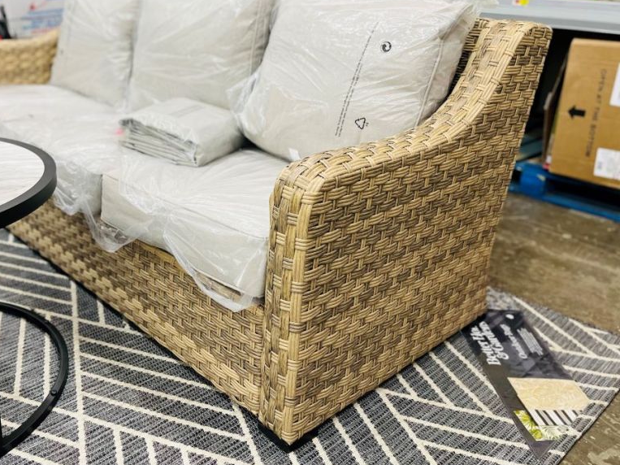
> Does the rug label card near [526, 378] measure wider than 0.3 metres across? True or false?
False
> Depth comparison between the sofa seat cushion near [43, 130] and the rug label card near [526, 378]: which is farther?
The sofa seat cushion is the more distant one.
